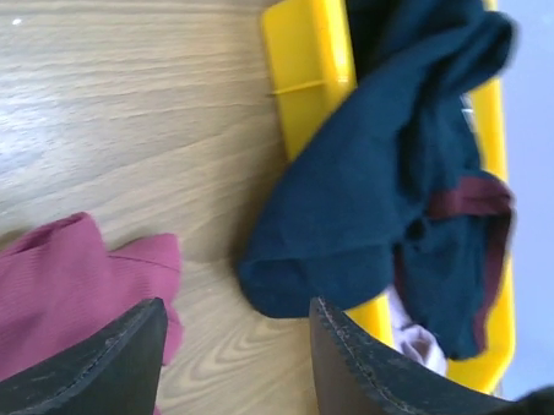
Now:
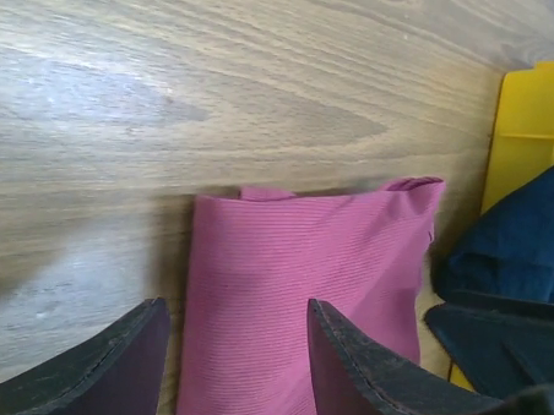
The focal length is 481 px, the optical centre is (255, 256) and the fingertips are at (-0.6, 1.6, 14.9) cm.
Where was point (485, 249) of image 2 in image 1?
[273, 251]
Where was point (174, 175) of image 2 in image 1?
out of view
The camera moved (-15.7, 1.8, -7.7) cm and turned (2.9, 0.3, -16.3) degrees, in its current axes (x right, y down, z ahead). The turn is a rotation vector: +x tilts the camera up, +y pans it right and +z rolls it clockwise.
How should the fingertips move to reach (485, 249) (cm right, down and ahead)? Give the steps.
Same point in image 1: (273, 251)
Lens distortion: small
With the camera's turn undone = (273, 251) rotated by (-2.9, -0.3, 16.3) degrees = (268, 280)
Disparity in x = 268 − 485 = -217 px
Pixels from centre = 268 − 255 = 13 px
Depth = (focal length × move right − pixels from centre × move ahead) ÷ disparity = (481 × (-15.7) − 13 × (-7.7)) ÷ (-217) = (-7551.7 − (-100.1)) ÷ (-217) = -7451.6 ÷ (-217) = 34.3 cm
Right of the camera = (x − centre x) × depth ÷ focal length = (485 − 255) × 34.3 ÷ 481 = 16.4 cm
Down from the camera = (y − centre y) × depth ÷ focal length = (249 − 256) × 34.3 ÷ 481 = -0.5 cm
Offset = (right, down, depth) − fingertips = (16.4, -0.5, 34.3) − (-0.6, 1.6, 14.9) = (17.0, -2.1, 19.4) cm
Between the fingers? no
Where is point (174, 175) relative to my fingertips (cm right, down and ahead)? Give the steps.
Same point in image 1: out of view, so can't triangulate
Estimated depth ≈ 19.2 cm
Right of the camera = (x − centre x) × depth ÷ focal length = (174 − 255) × 19.2 ÷ 481 = -3.2 cm
Down from the camera = (y − centre y) × depth ÷ focal length = (175 − 256) × 19.2 ÷ 481 = -3.2 cm
Offset = (right, down, depth) − fingertips = (-3.2, -3.2, 19.2) − (-0.6, 1.6, 14.9) = (-2.6, -4.8, 4.3) cm
Between the fingers? no
